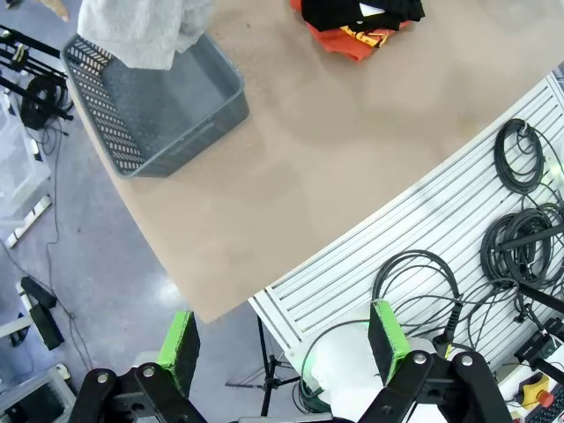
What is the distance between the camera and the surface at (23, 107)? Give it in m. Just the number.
1.421
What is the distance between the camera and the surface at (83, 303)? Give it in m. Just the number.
1.484
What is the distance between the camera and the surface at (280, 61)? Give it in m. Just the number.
0.519
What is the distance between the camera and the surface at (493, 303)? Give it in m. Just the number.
0.636
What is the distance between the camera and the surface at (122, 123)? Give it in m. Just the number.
0.516
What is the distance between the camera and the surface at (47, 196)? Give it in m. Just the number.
1.455
